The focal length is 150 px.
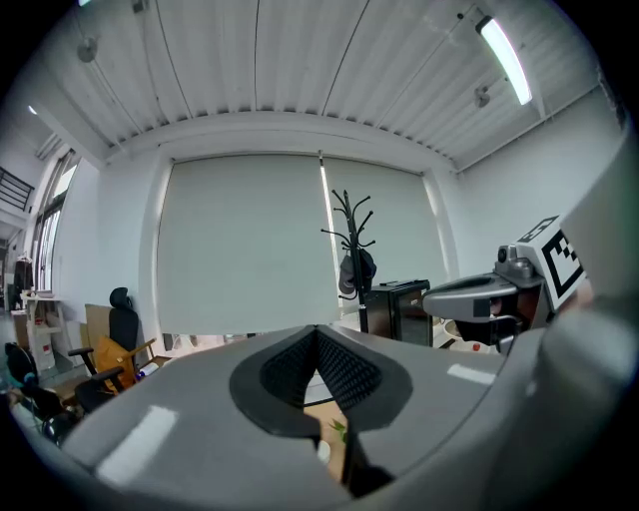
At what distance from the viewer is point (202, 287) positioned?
1.142 m

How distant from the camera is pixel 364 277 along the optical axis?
915 millimetres

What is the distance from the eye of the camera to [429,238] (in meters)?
1.899

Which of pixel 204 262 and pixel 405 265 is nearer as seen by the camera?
pixel 204 262

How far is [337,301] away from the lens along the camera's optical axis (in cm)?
141.2

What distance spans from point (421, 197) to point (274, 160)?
2215mm

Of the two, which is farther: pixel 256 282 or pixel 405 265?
pixel 405 265

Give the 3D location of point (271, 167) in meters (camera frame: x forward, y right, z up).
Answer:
(1.505, -0.503, 0.949)

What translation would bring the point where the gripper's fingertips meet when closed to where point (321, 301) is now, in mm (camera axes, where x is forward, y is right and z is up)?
(1265, 44, -412)

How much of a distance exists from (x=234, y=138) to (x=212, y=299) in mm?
1673

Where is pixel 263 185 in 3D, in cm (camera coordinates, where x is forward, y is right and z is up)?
(144.6, -55.5, 70.3)

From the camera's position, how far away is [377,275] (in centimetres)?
156.0

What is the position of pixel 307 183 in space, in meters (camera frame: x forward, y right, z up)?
(1.569, -0.104, 0.765)

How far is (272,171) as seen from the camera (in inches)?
58.95

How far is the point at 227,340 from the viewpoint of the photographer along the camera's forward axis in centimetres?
145.3

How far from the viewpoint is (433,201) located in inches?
79.65

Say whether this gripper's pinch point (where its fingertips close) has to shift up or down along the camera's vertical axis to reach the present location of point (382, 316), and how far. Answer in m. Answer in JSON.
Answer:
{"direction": "down", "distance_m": 0.387}

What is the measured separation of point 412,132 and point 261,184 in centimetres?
225.2

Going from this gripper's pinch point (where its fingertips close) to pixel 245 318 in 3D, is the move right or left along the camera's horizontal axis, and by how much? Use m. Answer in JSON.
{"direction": "left", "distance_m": 0.634}

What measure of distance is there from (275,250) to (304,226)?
1.209 ft

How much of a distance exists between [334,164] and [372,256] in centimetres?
121.8

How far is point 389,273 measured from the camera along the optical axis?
1.604m

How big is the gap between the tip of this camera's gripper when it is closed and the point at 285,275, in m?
1.276

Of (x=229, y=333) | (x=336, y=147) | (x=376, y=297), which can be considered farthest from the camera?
(x=336, y=147)

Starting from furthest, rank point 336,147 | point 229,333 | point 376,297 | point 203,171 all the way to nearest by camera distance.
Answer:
point 336,147, point 203,171, point 229,333, point 376,297

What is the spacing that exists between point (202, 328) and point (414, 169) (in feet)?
11.365

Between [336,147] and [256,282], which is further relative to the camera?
[336,147]
